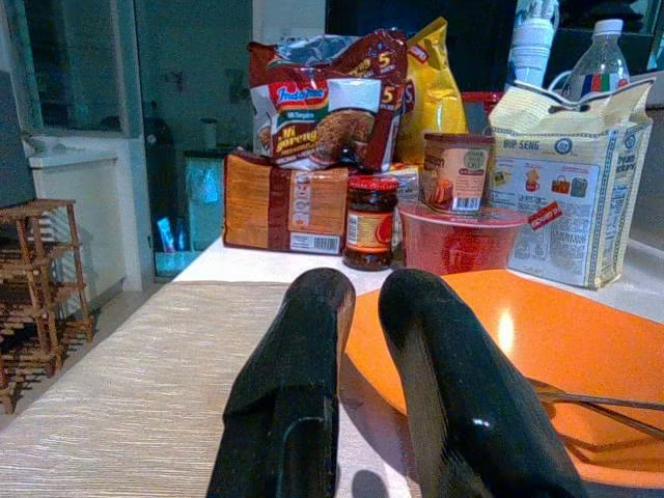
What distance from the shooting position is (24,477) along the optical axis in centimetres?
19.7

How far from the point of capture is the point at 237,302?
0.396 metres

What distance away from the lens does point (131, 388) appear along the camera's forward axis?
0.265m

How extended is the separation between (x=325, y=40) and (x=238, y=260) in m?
0.312

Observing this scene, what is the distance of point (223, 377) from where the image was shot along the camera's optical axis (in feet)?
0.919

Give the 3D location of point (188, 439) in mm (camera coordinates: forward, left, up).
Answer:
(224, 79, -104)

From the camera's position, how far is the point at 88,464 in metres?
0.206

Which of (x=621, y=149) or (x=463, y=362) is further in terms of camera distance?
(x=621, y=149)

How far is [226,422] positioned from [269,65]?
1.712ft

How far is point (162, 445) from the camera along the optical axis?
21.9cm

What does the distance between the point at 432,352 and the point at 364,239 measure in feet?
1.409

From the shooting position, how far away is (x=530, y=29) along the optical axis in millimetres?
647

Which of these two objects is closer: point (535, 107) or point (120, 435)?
point (120, 435)

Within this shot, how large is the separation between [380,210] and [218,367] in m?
0.271

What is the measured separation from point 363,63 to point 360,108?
6.0 cm

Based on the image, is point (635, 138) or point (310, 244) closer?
point (635, 138)

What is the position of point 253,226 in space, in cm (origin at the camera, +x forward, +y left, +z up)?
(55.4, 10.8, 2.7)

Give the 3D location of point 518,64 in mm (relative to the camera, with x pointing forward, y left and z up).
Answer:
(658, -290, 289)

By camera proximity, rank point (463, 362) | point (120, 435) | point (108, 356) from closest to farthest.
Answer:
point (463, 362)
point (120, 435)
point (108, 356)

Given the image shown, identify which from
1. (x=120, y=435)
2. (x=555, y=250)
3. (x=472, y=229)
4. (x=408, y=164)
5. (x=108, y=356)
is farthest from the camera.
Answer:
(x=408, y=164)

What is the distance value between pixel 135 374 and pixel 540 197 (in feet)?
1.458

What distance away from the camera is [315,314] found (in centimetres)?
7.7

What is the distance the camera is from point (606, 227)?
0.447 meters
